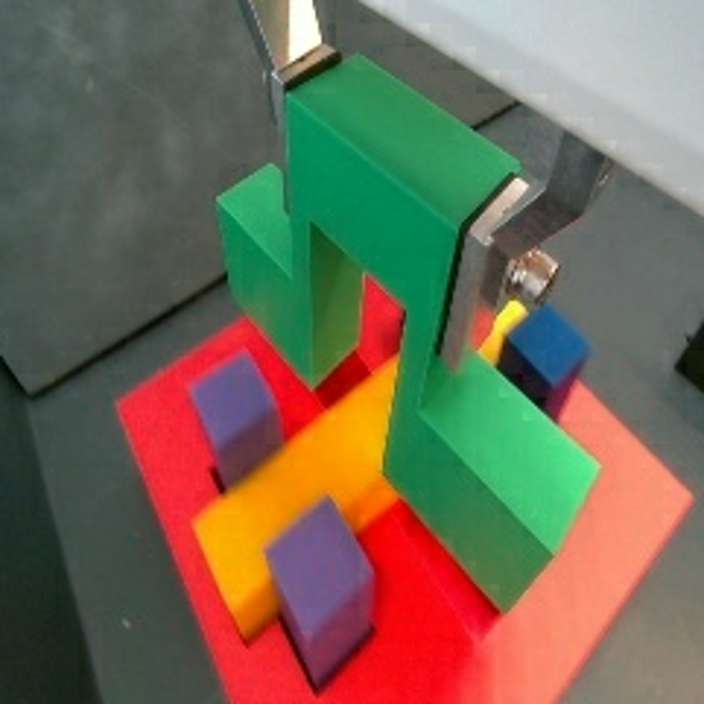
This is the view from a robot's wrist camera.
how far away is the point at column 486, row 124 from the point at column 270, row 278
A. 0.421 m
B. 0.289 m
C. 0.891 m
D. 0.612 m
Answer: A
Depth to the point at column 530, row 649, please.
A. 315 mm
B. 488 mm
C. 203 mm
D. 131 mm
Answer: C
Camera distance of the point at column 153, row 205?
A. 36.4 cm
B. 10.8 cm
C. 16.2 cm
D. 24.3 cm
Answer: A
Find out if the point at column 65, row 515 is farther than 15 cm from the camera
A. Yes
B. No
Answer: A
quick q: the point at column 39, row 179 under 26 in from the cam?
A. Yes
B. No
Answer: A
